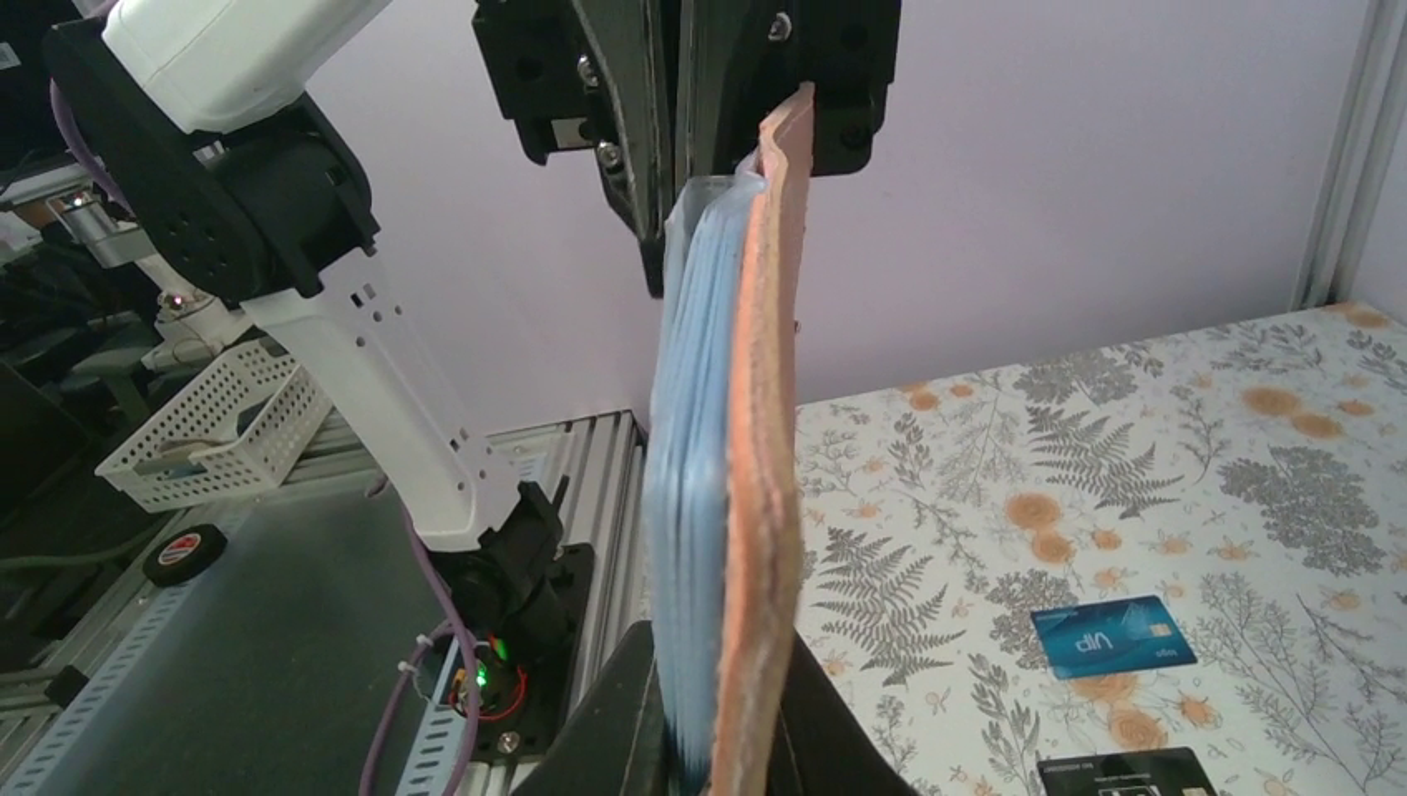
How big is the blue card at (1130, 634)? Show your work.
Physical size ≈ 8.6 cm
Opposite edges: (1044, 647), (1179, 628)
Size in the image = √((1179 − 1044)² + (647 − 628)²) = 136 px
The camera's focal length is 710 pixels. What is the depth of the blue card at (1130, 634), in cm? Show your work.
Depth = focal length × physical size / size in the image = 710 × 8.6 / 136 = 44.9 cm
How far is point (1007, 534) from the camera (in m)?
0.56
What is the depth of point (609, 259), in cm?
72.2
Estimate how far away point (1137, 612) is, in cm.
47.7
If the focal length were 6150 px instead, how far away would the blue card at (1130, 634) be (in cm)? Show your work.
Depth = focal length × physical size / size in the image = 6150 × 8.6 / 136 = 388.9 cm
